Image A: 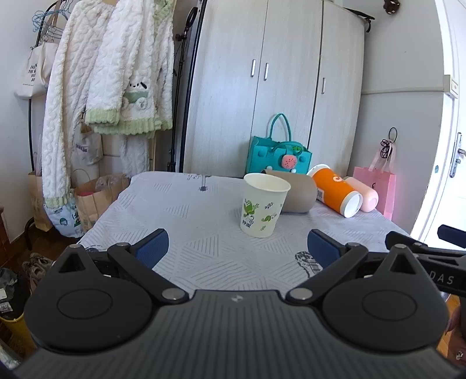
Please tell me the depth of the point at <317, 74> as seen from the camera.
1.069 metres.
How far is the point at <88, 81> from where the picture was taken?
0.673 metres.
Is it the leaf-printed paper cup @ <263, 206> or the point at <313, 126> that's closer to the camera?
The leaf-printed paper cup @ <263, 206>.
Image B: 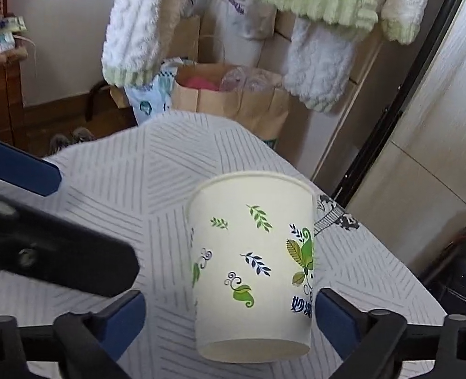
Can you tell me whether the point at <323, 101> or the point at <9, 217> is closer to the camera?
The point at <9, 217>.
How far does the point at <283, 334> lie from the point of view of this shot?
0.129 metres.
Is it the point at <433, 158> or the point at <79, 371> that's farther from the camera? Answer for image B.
The point at <433, 158>.
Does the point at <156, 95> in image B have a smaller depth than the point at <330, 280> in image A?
No.
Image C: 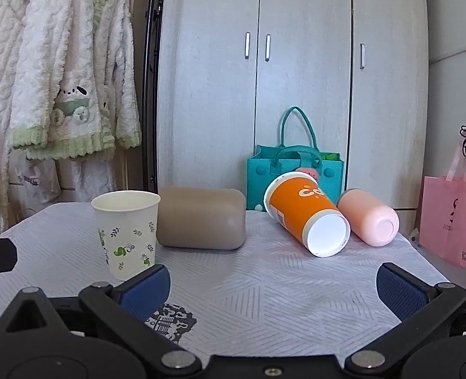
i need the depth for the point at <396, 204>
1.171 metres.
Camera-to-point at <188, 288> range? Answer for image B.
0.189 metres.
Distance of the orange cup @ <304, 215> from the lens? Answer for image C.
0.379 metres.
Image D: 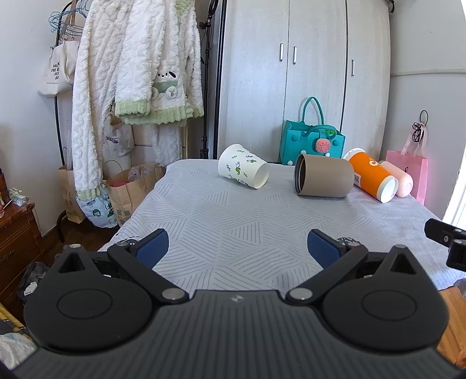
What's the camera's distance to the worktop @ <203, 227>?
0.274 metres.
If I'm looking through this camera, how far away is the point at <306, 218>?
0.310 metres.
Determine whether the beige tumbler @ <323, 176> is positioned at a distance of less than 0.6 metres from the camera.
Yes.
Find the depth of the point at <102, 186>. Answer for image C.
1.136 metres.
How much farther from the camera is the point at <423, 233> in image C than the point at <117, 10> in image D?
0.384 metres.
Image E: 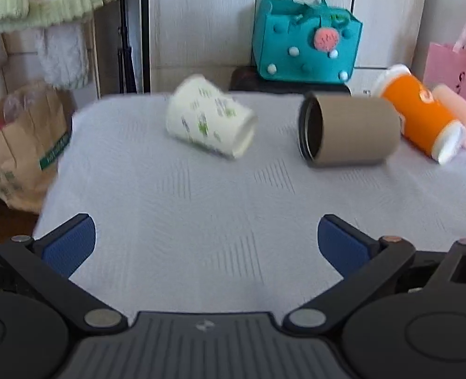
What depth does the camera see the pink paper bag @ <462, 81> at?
0.891 metres.
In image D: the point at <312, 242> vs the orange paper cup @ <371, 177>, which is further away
The orange paper cup @ <371, 177>.
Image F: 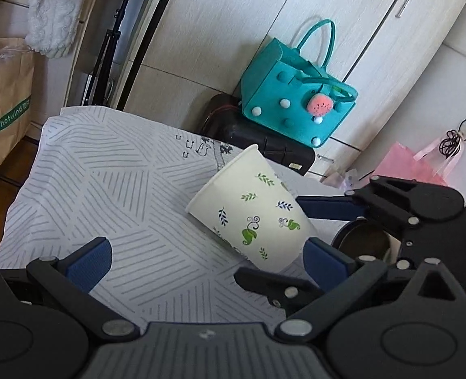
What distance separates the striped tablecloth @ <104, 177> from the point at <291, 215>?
0.137 metres.
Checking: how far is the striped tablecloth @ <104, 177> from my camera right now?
0.209 metres.
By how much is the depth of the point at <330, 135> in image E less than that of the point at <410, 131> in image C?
0.780 metres.
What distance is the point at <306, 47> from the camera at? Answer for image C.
1.043 metres.
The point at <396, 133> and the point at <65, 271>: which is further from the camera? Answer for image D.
The point at <396, 133>.
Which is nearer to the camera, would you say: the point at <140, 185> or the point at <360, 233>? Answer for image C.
The point at <360, 233>.
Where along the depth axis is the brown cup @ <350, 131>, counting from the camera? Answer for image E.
0.332 metres.
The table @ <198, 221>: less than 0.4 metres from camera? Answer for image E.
Yes.
